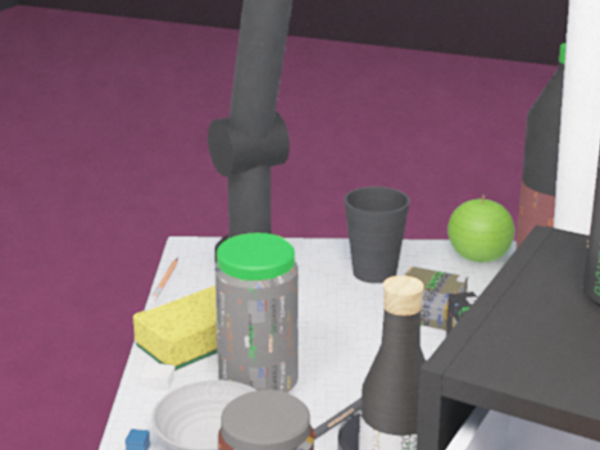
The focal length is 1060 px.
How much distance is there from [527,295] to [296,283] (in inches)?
16.63

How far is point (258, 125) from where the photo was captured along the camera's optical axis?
1.209 meters

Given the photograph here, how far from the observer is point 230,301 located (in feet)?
3.367

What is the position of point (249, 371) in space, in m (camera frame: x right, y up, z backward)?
(-0.050, -0.143, -1.051)

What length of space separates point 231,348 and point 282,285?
0.086m

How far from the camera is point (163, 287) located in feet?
4.194

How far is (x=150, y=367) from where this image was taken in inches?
43.46

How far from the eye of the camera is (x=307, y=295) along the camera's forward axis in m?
1.269

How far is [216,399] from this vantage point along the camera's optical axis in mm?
1048

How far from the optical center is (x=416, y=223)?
2.968 metres

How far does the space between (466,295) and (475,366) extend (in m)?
0.555

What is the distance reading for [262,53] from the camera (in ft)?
3.767

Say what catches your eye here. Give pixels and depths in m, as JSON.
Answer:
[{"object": "sponge", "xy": [180, 330], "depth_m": 1.122}, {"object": "jar", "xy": [258, 312], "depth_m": 1.022}, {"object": "cube", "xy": [137, 442], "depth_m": 0.987}, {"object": "cup", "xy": [376, 231], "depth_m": 1.254}]

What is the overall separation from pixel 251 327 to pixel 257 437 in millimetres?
202

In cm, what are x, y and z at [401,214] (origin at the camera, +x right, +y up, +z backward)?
(12.1, 1.2, -125.6)
